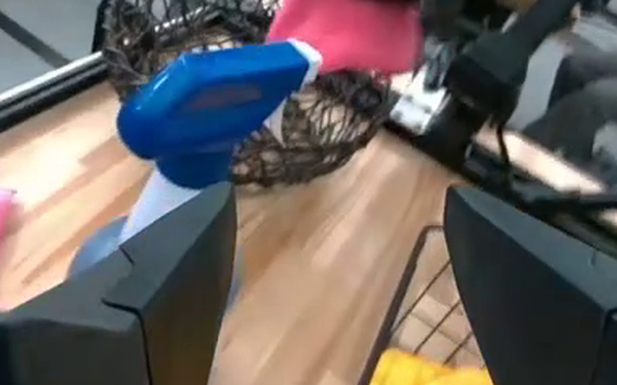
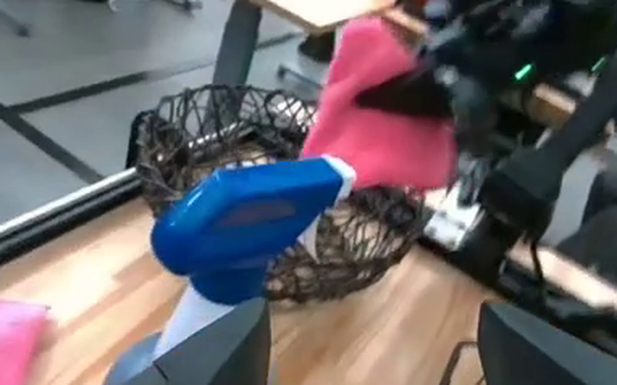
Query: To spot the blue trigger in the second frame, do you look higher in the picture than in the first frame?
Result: no
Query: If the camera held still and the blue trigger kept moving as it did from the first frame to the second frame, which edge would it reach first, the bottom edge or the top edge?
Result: the bottom edge
